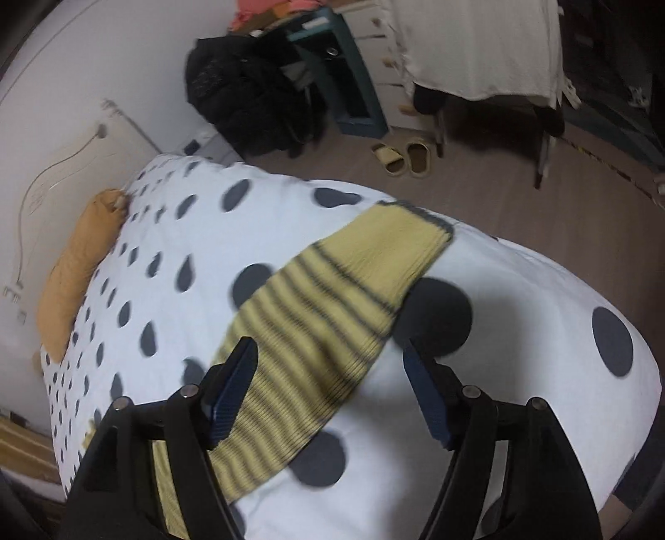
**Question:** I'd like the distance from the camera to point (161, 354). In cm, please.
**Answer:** 29.9cm, roughly.

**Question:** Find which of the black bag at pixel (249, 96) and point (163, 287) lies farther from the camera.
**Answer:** The black bag at pixel (249, 96) lies farther out.

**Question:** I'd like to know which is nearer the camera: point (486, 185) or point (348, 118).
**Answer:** Point (486, 185) is nearer.

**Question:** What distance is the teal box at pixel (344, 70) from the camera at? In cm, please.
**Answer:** The teal box at pixel (344, 70) sits about 93.1cm away.

